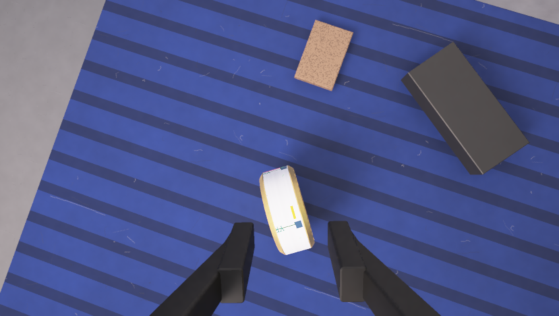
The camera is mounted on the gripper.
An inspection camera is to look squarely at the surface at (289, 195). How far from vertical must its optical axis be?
About 21°
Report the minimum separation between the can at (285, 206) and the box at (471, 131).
About 156 millimeters
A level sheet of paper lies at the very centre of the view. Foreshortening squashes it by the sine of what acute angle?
About 86°
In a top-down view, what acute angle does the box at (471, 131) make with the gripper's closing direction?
About 57°
